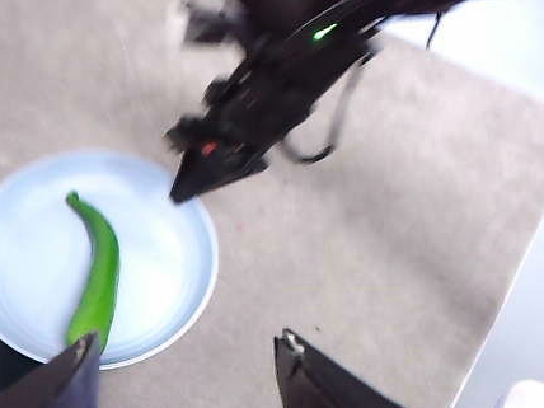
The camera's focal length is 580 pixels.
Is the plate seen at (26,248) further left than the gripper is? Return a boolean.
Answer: true
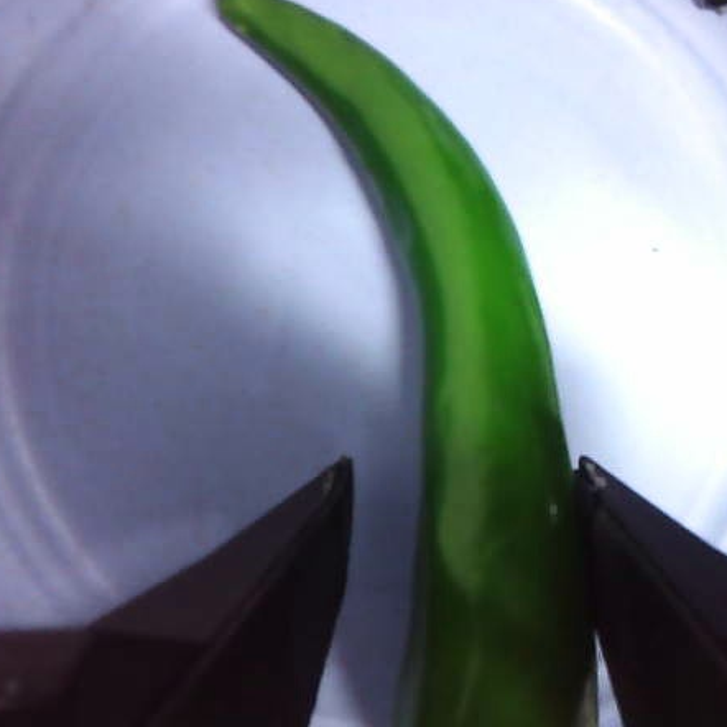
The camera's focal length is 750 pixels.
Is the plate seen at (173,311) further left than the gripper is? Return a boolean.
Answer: true
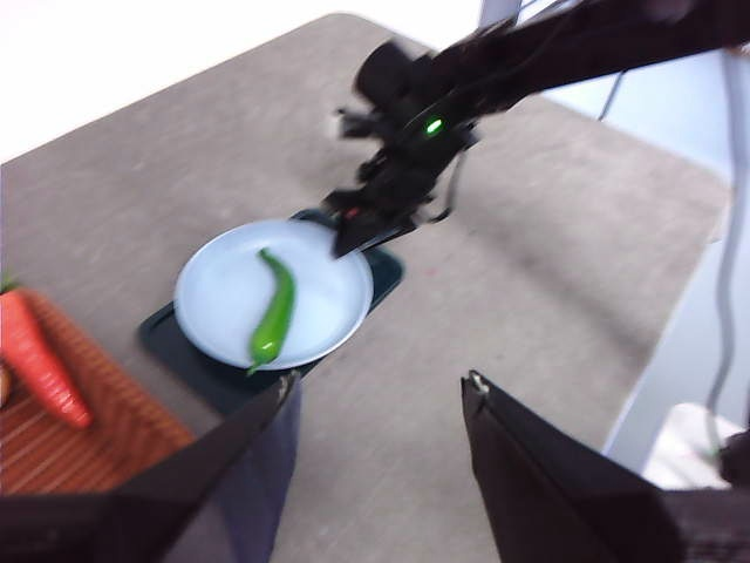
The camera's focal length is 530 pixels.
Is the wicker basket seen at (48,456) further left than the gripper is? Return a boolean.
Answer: true
